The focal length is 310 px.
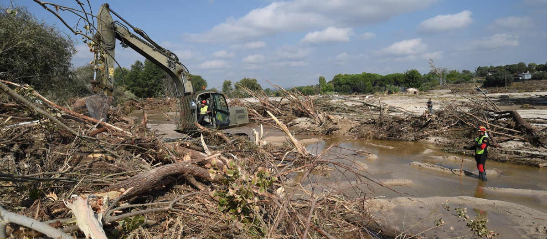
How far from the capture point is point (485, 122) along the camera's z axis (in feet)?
33.6

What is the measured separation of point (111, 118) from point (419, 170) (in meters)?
10.6

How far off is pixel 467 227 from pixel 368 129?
902cm

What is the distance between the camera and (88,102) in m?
7.82

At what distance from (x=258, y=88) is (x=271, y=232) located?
15960 millimetres

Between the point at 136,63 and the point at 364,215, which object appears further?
the point at 136,63

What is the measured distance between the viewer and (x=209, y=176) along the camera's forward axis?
15.0 ft

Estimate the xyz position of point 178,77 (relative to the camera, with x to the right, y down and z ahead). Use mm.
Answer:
(-3014, -1336, 9898)

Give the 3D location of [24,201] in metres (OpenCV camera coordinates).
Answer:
(-2.96, 0.98, 3.70)

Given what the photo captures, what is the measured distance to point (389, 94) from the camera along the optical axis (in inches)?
1658

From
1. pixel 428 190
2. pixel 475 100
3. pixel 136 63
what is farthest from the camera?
pixel 136 63

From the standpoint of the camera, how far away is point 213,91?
31.7 feet

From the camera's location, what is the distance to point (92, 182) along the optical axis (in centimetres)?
414

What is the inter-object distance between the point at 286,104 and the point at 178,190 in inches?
533

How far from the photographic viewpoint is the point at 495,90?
119 ft

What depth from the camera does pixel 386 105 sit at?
1719cm

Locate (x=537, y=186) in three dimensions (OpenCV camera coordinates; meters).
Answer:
(5.93, 1.51, 6.99)

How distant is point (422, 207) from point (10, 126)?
7.12m

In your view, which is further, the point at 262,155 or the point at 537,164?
the point at 537,164

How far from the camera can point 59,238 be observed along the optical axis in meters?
2.64

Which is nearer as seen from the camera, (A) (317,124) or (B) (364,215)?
(B) (364,215)

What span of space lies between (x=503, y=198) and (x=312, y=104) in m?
10.8

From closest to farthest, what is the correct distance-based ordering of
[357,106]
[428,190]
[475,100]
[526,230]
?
[526,230], [428,190], [475,100], [357,106]
